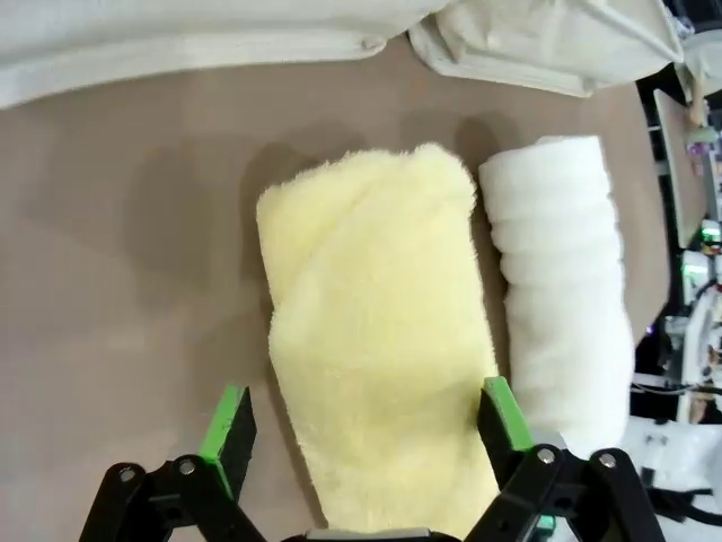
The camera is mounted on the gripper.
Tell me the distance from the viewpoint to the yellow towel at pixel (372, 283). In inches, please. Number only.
5.0

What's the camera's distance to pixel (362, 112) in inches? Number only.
8.0

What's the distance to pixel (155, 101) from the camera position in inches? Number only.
5.7

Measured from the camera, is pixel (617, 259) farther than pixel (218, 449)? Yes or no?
yes

